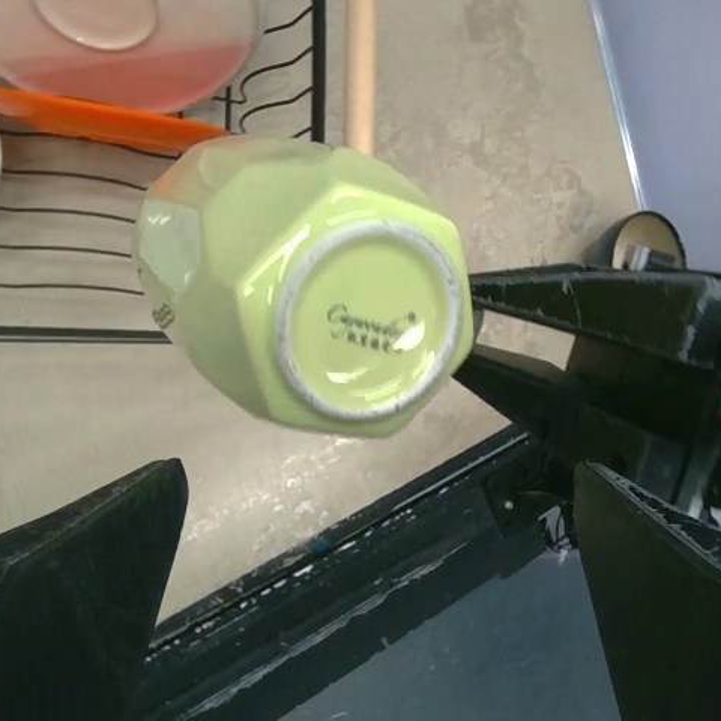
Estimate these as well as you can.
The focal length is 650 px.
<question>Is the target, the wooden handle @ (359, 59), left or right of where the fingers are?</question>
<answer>Left, I think.</answer>
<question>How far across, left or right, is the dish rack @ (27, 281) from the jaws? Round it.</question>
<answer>About 27 cm left, I think.</answer>
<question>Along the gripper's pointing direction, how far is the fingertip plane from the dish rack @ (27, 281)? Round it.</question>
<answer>About 27 cm, forward only.</answer>
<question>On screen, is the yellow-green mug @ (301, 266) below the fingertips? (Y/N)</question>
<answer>N.</answer>
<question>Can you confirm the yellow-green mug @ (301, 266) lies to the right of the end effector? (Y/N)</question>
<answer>N</answer>
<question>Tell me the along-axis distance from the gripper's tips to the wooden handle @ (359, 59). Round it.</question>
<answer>Close to 30 cm.</answer>
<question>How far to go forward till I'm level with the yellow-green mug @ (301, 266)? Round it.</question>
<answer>3 cm forward.</answer>
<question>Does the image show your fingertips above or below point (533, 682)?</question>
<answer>In the image, the fingertips are above point (533, 682).</answer>
